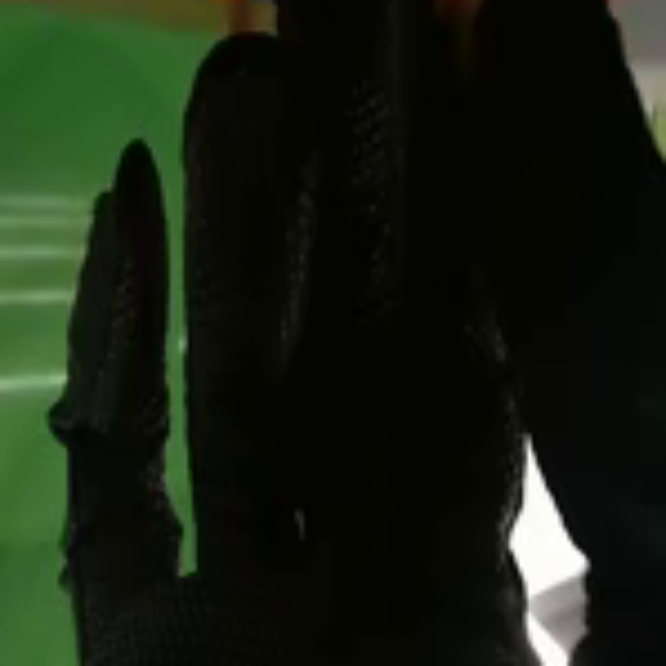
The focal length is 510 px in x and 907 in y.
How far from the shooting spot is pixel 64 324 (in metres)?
1.16

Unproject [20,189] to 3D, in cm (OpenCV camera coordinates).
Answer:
(-70.6, -18.2, 107.2)

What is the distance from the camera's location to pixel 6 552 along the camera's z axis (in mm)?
1162

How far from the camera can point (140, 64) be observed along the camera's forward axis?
117.0cm

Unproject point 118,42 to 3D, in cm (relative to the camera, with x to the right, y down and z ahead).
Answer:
(-50.4, -38.4, 113.7)

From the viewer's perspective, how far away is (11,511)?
115.3 centimetres

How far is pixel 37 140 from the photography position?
3.539 feet

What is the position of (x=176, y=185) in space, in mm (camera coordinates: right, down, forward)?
(-401, -212, 1257)

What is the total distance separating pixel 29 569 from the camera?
119.7cm

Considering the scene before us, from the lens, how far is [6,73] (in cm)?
103.0

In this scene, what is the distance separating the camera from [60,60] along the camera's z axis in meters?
1.08

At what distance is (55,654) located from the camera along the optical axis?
1.26m
